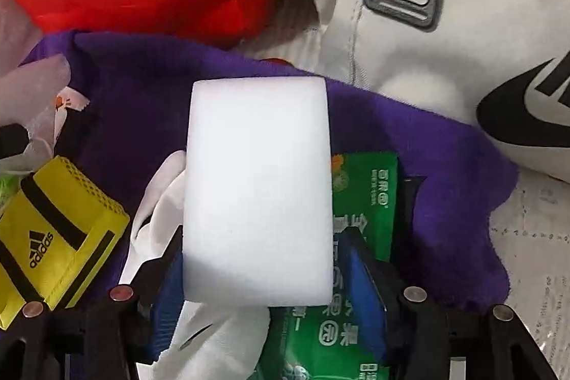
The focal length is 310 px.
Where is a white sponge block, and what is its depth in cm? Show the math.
Location: (257, 216)
Endpoints: (255, 78), (258, 305)
Size in the image = √((258 - 255)² + (305 - 78)²) = 227 px
Actual size ≈ 8.1 cm
Distance from the camera = focal length × actual size / size in the image = 310 × 8.1 / 227 = 11.1 cm
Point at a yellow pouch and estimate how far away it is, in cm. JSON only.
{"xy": [53, 237], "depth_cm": 13.8}
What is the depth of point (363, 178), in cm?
13.9
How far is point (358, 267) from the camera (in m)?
0.10
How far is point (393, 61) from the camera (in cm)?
12.8
